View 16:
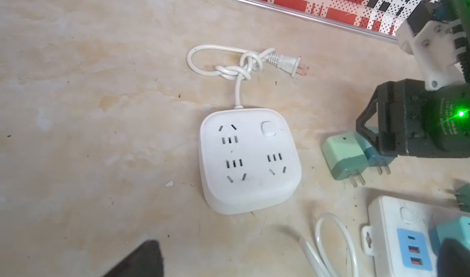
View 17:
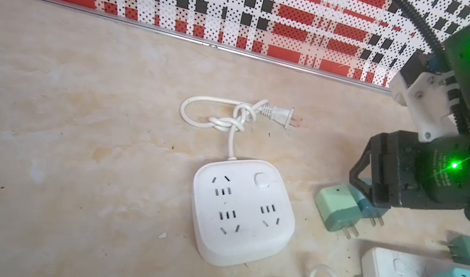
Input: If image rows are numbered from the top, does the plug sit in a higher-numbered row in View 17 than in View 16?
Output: yes
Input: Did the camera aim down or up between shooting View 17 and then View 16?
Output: down
